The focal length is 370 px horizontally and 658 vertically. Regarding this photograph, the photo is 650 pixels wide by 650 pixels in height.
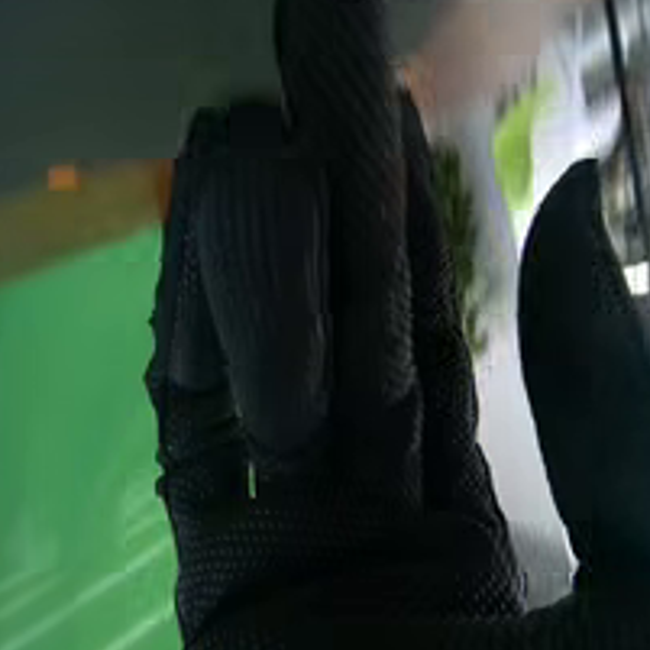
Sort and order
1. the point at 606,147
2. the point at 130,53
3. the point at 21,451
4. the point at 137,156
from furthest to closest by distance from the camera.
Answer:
the point at 606,147
the point at 21,451
the point at 137,156
the point at 130,53

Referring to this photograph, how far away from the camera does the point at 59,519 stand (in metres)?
1.085

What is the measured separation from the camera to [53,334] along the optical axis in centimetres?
108.0

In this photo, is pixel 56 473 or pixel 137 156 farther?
pixel 56 473

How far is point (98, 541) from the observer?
3.670 feet

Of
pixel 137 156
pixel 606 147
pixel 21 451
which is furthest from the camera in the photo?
pixel 606 147

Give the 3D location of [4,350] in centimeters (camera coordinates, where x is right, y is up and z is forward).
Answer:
(-89.7, -4.0, 104.6)

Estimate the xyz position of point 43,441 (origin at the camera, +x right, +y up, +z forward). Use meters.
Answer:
(-0.808, -0.188, 1.072)

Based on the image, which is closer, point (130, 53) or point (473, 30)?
point (130, 53)

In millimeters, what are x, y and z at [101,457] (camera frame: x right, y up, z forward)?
(-671, -224, 1119)

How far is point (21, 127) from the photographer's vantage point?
21.4 cm

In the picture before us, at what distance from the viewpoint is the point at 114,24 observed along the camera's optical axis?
0.612ft

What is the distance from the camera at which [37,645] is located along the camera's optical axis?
42.07 inches

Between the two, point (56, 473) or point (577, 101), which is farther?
point (577, 101)

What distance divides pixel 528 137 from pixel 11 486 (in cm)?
296.7

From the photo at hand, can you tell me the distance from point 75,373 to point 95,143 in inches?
40.72

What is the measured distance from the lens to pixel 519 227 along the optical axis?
2719mm

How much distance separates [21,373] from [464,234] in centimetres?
274.6

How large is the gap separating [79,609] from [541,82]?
284.6 cm

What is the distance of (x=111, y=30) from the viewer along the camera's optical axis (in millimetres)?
189

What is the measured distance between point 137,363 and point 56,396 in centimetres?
21.6

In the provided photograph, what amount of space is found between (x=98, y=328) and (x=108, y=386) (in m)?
0.103

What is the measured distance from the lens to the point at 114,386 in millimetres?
1128
